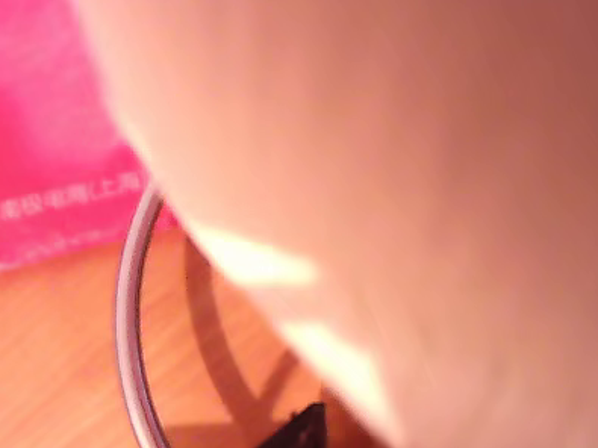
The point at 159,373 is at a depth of 14.4 centimetres.
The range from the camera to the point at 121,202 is 15.6 centimetres.
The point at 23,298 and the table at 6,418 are 2.5 centimetres apart.
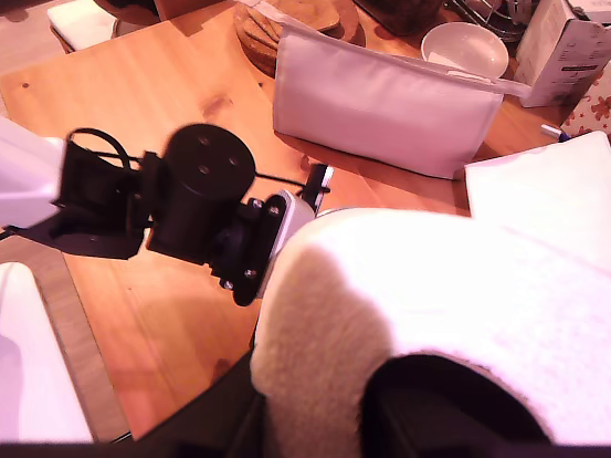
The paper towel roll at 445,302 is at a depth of 8.8 centimetres.
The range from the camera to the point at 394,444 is 8.4 centimetres.
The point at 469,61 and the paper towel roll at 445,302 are 73.8 centimetres apart.
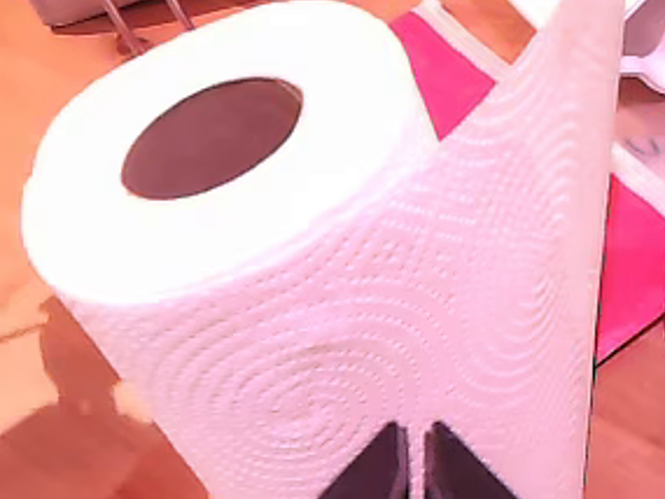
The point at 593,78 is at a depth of 24.5 centimetres.
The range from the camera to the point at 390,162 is 22.2 centimetres.
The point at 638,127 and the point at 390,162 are 29.3 centimetres apart.
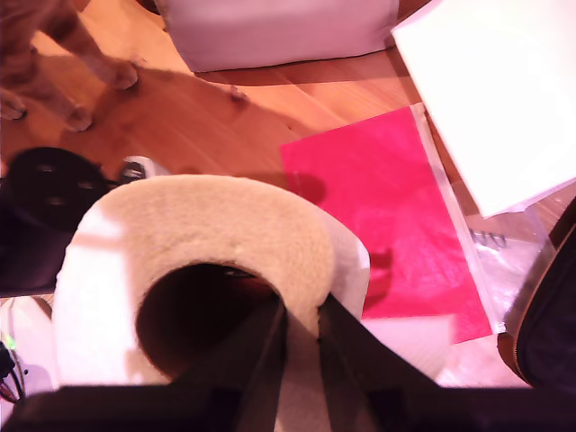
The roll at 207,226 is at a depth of 10.9 centimetres.
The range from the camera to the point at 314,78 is 50.3 centimetres.
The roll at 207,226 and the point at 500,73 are 36.6 centimetres apart.
